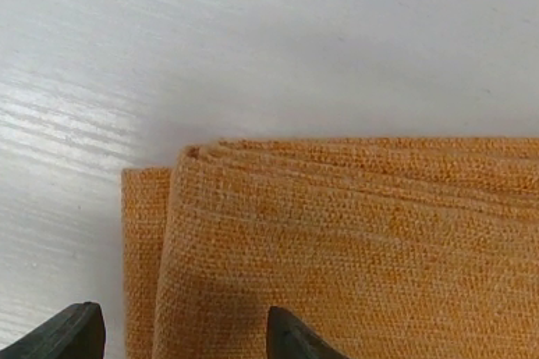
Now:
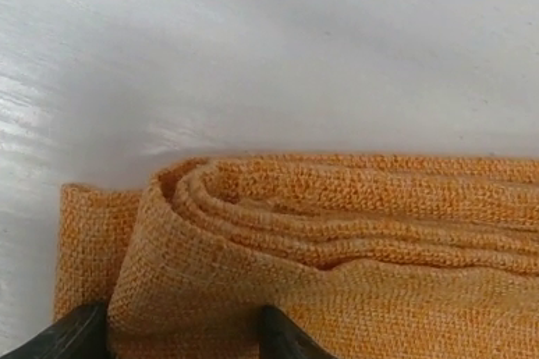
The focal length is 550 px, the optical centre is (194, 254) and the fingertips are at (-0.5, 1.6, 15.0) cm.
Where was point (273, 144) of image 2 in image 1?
[303, 132]
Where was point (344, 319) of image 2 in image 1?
[357, 291]
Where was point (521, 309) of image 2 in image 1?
[515, 272]
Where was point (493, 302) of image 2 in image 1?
[490, 268]
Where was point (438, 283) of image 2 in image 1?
[439, 253]
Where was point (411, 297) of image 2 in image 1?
[415, 267]
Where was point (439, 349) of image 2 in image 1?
[443, 314]
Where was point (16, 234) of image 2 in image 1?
[88, 210]
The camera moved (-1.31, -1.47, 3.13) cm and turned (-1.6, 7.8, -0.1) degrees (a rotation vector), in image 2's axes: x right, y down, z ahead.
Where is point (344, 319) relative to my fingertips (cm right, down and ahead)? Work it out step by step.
In image 1: (357, 291)
Lens distortion: small
With the camera's turn undone = (357, 291) rotated by (1.6, -7.8, 0.1) degrees = (278, 275)
Parallax in x = 278 - 344 = -66 px
Pixels from centre = 278 - 194 = 84 px
Depth = (focal length · move right - pixels from centre · move ahead) / parallax = (550 · (-1.31) - 84 · 3.13) / (-66) = (-720.5 - 262.92) / (-66) = -983.42 / (-66) = 14.9 cm
Right of the camera = (x - centre x) · depth / focal length = (344 - 194) · 14.9 / 550 = 4.1 cm
Down from the camera = (y - centre y) · depth / focal length = (319 - 254) · 14.9 / 550 = 1.8 cm
Offset = (right, down, depth) - fingertips = (4.1, 1.8, 14.9) - (-0.5, 1.6, 15.0) = (4.6, 0.2, -0.1) cm
Between the fingers? maybe
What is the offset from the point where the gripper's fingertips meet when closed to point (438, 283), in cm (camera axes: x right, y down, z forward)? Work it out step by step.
In image 1: (439, 253)
Lens distortion: small
With the camera's turn undone = (439, 253) rotated by (1.6, -7.8, 0.1) degrees = (354, 238)
Parallax in x = 354 - 438 = -84 px
Pixels from centre = 354 - 194 = 160 px
Depth = (focal length · move right - pixels from centre · move ahead) / parallax = (550 · (-1.31) - 160 · 3.13) / (-84) = (-720.5 - 500.8) / (-84) = -1221.3 / (-84) = 14.5 cm
Right of the camera = (x - centre x) · depth / focal length = (438 - 194) · 14.5 / 550 = 6.4 cm
Down from the camera = (y - centre y) · depth / focal length = (283 - 254) · 14.5 / 550 = 0.8 cm
Offset = (right, down, depth) - fingertips = (6.4, 0.8, 14.5) - (-0.5, 1.6, 15.0) = (6.9, -0.8, -0.5) cm
Between the fingers? no
